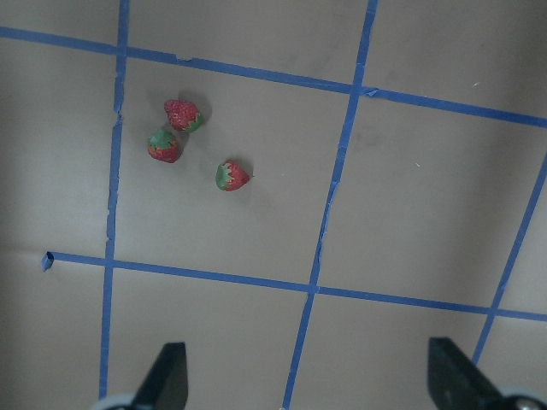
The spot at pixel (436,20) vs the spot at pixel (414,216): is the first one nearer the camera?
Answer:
yes
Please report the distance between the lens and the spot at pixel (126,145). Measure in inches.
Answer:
16.7in
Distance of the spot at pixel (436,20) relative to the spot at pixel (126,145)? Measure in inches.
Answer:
13.6in
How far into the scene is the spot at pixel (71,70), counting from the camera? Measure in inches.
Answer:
15.7in
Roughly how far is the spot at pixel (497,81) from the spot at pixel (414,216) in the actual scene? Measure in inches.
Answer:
6.6in
